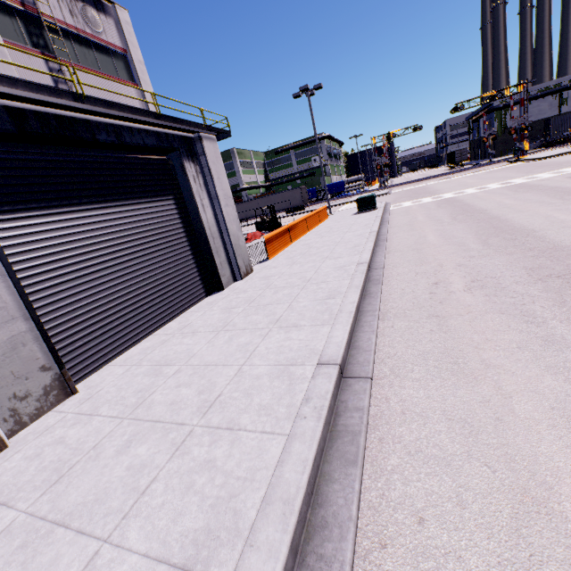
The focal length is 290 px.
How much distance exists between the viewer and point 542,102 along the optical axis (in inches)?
2062

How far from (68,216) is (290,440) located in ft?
19.1

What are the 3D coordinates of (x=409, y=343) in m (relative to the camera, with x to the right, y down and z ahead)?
(1.96, 0.93, 4.52)

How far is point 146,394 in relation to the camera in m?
4.45

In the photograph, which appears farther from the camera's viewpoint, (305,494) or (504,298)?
(504,298)

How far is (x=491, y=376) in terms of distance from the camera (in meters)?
3.47

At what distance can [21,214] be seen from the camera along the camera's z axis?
16.0 feet

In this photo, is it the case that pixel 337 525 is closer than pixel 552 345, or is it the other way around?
pixel 337 525

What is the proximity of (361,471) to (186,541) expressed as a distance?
1.58 meters

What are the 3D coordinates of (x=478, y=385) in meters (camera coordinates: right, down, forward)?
(2.29, 1.19, 3.38)

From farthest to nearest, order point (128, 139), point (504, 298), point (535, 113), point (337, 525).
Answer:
point (535, 113) > point (128, 139) > point (504, 298) > point (337, 525)

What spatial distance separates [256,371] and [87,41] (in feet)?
65.6

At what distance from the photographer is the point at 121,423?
391 centimetres

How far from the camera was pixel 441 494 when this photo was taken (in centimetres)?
238

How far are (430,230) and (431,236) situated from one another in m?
1.19

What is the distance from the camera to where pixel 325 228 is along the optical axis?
17.8 m

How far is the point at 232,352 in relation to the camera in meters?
5.09

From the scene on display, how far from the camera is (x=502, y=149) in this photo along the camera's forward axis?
56.6m

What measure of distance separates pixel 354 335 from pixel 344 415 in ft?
6.10

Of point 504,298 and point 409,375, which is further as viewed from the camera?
point 504,298

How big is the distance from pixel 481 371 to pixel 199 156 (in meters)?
9.15

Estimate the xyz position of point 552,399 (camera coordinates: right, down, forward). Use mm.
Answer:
(2788, 1187, 2979)

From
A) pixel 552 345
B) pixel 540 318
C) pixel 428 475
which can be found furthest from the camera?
pixel 540 318
